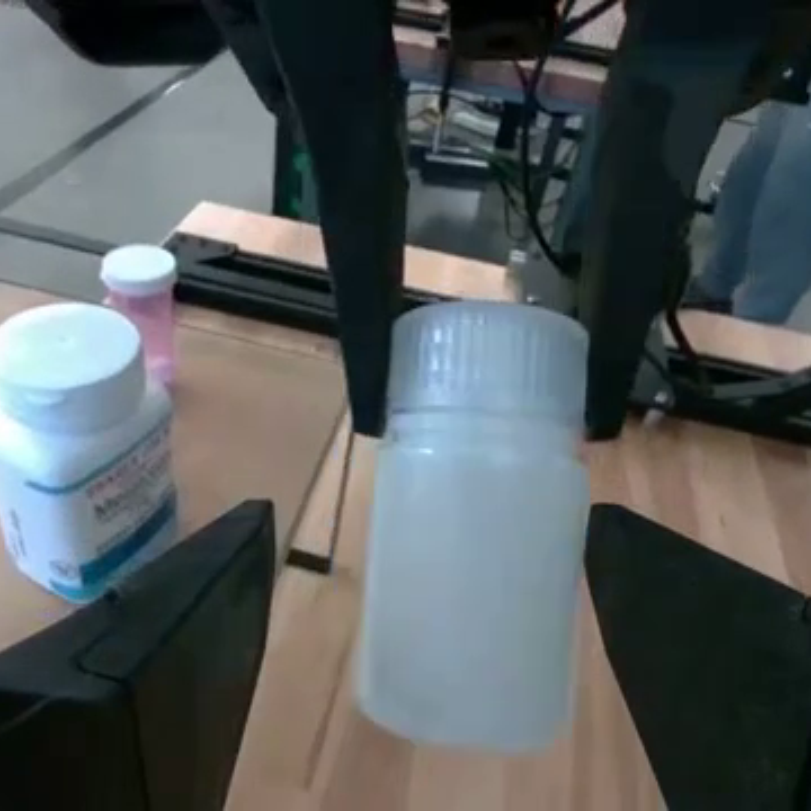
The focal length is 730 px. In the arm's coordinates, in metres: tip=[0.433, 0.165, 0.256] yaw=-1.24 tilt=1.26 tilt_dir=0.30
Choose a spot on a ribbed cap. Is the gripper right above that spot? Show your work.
Ribbed cap: at (487, 361)
Spot straight below the gripper: (446, 539)
Gap right in the picture ≈ 0.005 m
Gap up in the picture ≈ 0.020 m
Picture right, in the arm's axes = (cos(yaw), sin(yaw)) = (cos(-1.24), sin(-1.24)) = (0.325, -0.946)
Picture up, in the arm's axes = (-sin(yaw), cos(yaw)) = (0.946, 0.325)
Move = gap right · picture right + gap up · picture up = 0.005 · (0.325, -0.946) + 0.020 · (0.946, 0.325) = (0.021, 0.002) m
New position = tip + move = (0.433, 0.165) + (0.021, 0.002) = (0.454, 0.167) m
Distance to move = √(0.021² + 0.002²) = 0.021 m
Lined up (within 0.02 m)? 0.021 ≥ 0.02, so no
